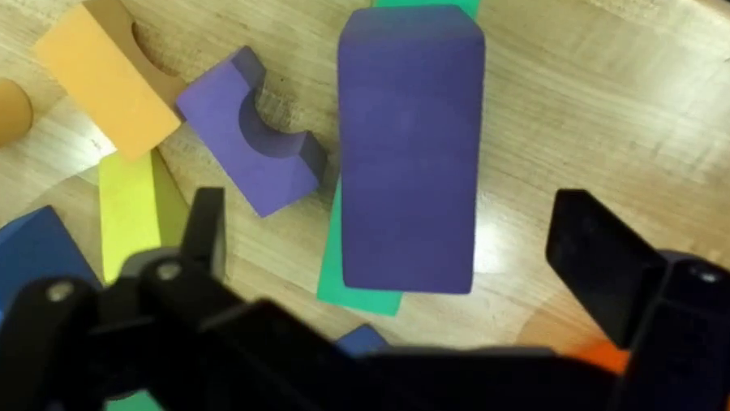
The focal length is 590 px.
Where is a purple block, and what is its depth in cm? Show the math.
Location: (412, 152)
Opposite edges: (342, 149), (478, 149)
Size in the image = 478 - 342 = 136 px
Physical size ≈ 3.5 cm
Distance from the camera = focal length · physical size / size in the image = 590 · 3.5 / 136 = 15.2 cm
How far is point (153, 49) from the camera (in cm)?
32.4
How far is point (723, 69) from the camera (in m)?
0.278
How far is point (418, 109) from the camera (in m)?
0.152
